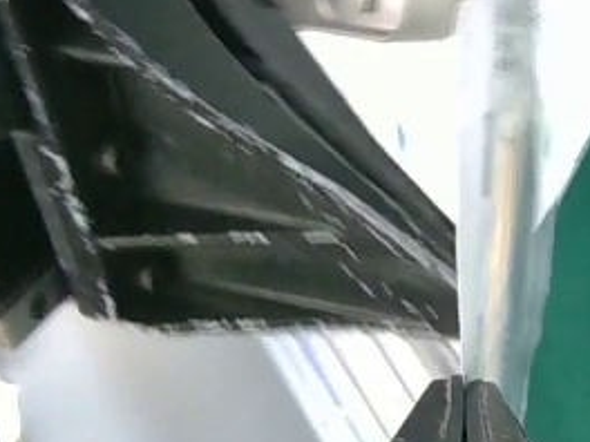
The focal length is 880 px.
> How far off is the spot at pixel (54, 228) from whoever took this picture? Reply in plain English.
Its depth is about 18.7 cm.
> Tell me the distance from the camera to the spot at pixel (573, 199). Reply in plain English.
Around 28.5 cm.
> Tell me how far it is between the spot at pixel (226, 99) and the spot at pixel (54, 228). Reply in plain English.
My estimate is 4.8 cm.
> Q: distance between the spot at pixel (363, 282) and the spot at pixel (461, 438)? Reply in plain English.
~7.1 cm
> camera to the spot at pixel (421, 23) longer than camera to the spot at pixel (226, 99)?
yes
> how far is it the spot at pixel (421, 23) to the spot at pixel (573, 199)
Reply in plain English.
They're about 8.6 cm apart.
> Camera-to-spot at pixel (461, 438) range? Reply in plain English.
Maybe 11.2 cm.
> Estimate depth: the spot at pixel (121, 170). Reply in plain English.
It's about 18.7 cm away.
